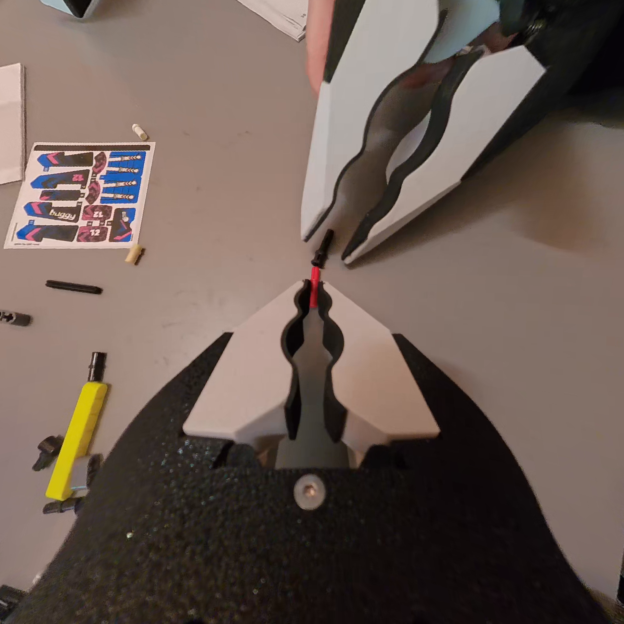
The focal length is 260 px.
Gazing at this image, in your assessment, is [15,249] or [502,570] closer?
[502,570]

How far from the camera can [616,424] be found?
0.437ft

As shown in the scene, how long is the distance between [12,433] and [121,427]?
0.059m

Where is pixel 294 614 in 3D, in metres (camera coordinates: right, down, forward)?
(-0.002, 0.043, 0.037)

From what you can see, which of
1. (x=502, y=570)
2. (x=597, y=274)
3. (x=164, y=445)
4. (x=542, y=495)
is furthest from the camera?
(x=597, y=274)

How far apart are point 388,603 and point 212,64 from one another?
287 mm

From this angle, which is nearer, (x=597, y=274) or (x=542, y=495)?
(x=542, y=495)

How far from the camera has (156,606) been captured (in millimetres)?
38

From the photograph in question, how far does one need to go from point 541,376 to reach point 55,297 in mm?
280

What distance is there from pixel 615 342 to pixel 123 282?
0.923ft

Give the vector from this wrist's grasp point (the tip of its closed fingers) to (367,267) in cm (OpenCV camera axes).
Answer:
(3.3, -1.2, 0.4)

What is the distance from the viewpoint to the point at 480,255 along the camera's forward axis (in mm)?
156

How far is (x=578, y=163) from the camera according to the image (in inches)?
6.60

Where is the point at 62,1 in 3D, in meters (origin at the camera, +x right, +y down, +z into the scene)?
(-0.185, -0.230, 0.194)

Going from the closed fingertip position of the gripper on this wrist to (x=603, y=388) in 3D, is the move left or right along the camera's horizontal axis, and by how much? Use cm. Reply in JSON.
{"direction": "right", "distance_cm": 15.3}

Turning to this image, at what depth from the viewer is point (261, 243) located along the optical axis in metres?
0.162

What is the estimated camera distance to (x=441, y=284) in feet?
0.502

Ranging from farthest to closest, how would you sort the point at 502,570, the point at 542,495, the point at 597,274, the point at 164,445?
the point at 597,274
the point at 542,495
the point at 164,445
the point at 502,570

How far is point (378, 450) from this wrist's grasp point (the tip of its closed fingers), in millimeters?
105

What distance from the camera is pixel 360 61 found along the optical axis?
0.304 feet

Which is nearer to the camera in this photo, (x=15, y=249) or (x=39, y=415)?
(x=39, y=415)

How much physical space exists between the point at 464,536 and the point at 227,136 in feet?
0.738

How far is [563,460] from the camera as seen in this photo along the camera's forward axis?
5.14 inches

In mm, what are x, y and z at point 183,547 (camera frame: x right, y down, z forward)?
(-21, 39, 43)

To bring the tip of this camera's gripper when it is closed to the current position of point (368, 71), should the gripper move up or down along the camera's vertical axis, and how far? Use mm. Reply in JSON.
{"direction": "up", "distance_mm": 72}

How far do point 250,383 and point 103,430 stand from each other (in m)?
0.120

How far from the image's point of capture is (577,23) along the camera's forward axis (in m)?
0.088
